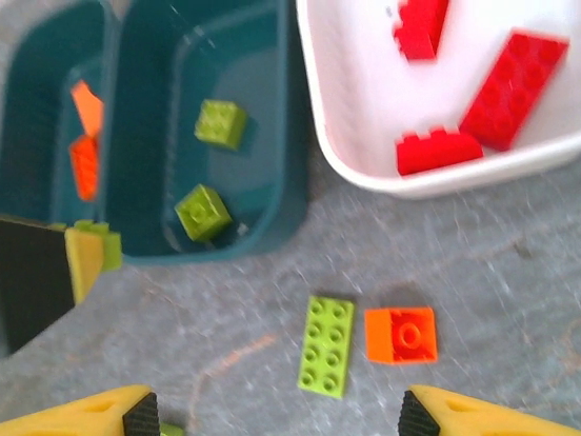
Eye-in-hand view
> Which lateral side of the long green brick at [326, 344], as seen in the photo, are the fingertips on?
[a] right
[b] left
b
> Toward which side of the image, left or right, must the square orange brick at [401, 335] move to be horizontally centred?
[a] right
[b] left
b
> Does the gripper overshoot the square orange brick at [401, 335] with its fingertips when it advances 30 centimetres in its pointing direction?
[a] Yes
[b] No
a
